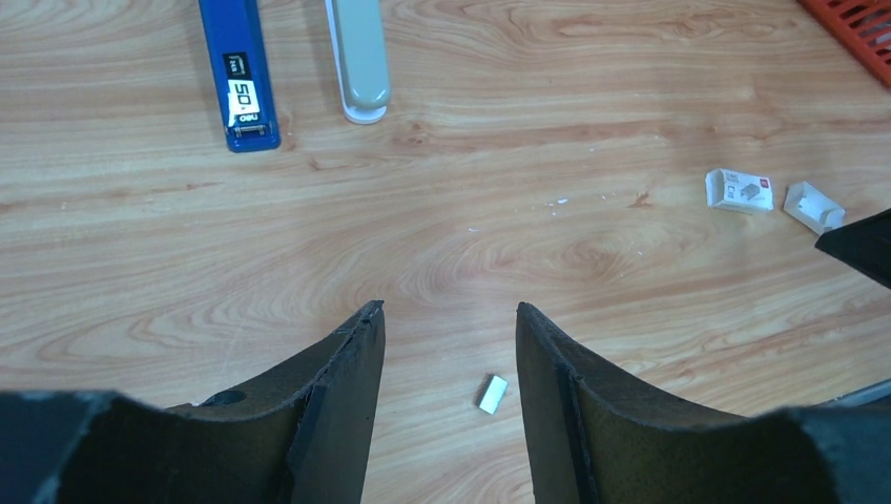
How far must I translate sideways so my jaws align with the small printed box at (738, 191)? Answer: 24.3 cm right, roughly.
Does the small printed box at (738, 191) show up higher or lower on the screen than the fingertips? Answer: The small printed box at (738, 191) is higher in the shot.
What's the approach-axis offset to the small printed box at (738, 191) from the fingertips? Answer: About 20.5 cm.
